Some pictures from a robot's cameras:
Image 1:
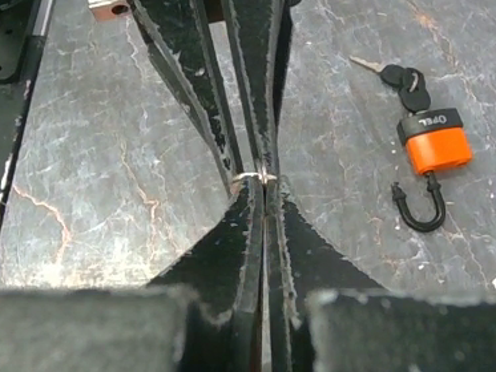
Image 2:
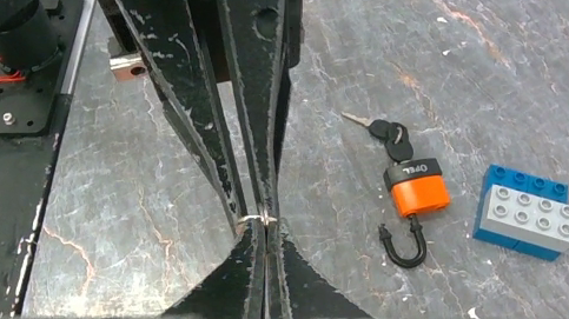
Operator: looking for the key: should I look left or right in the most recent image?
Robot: Right.
